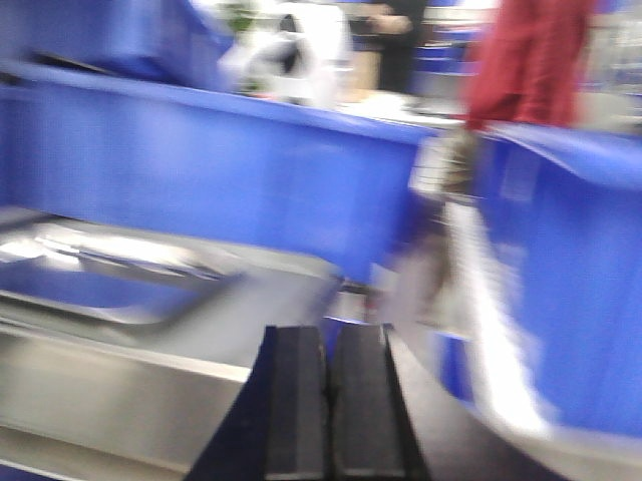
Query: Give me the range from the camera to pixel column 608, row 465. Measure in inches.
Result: around 9.6 inches
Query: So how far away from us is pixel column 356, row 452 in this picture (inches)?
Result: around 3.0 inches
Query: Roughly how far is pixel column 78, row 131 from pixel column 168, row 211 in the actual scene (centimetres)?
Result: around 12.8 centimetres
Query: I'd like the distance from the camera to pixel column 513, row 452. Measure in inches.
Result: around 2.9 inches
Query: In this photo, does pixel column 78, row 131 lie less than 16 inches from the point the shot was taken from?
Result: no
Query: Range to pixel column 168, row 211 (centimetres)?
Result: around 54.8 centimetres
